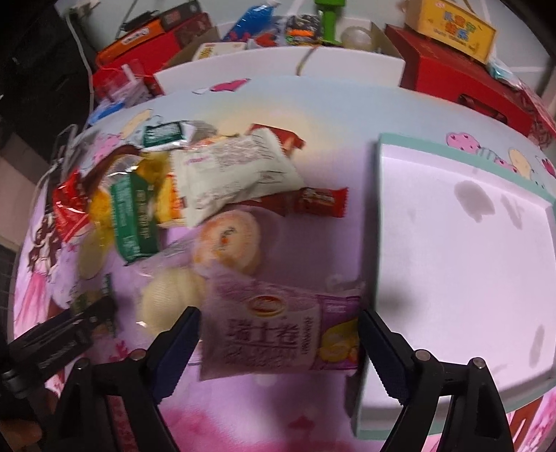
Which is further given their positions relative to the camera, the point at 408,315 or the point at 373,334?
the point at 408,315

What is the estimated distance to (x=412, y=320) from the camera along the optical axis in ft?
0.41

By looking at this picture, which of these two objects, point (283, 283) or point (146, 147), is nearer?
point (283, 283)

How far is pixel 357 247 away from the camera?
0.502 feet

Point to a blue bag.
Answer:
[253, 19]

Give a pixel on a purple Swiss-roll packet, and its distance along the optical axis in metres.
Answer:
[274, 335], 0.095 metres

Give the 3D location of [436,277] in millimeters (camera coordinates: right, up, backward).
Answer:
(120, -35, -133)

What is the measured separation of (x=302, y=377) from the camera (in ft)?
0.40

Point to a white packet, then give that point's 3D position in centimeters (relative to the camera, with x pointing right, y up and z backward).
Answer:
(230, 170), at (-3.1, 3.7, -14.3)

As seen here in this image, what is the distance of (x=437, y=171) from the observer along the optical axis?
17.0 cm

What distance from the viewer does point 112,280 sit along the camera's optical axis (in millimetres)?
166

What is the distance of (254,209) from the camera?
0.17m

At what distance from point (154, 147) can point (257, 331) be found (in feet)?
0.63

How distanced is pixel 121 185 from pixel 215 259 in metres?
0.10

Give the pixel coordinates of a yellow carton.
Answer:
(454,26)

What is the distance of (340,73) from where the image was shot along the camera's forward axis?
0.848 ft

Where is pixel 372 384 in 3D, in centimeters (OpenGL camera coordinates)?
(6.4, -10.4, -11.0)

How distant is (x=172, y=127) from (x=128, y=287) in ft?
0.50

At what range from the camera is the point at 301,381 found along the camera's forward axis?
0.391ft

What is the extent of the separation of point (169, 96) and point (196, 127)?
19.0 centimetres

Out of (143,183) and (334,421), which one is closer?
(334,421)
